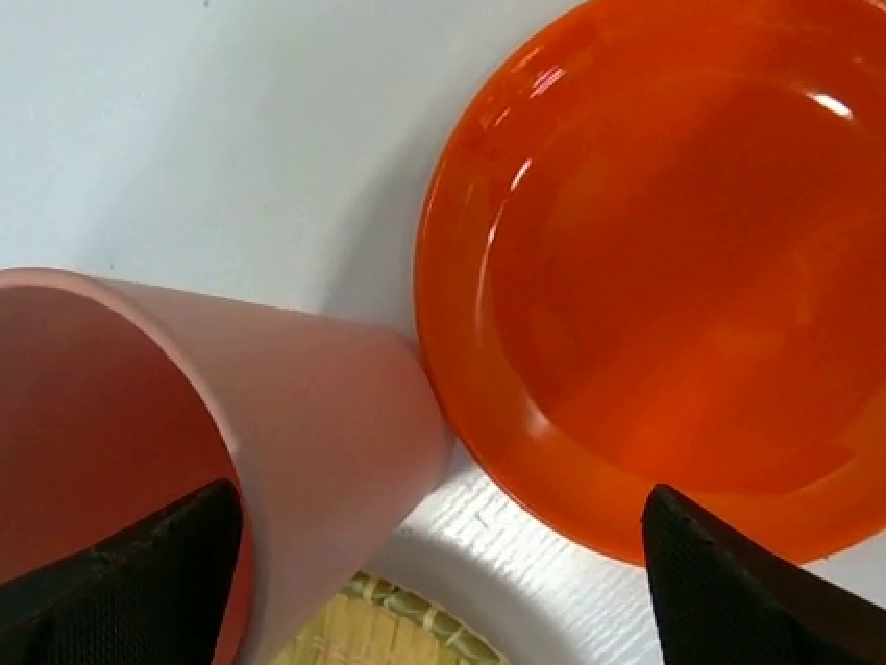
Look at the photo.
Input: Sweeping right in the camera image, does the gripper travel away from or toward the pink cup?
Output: away from
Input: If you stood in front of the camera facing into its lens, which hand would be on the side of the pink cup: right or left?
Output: right
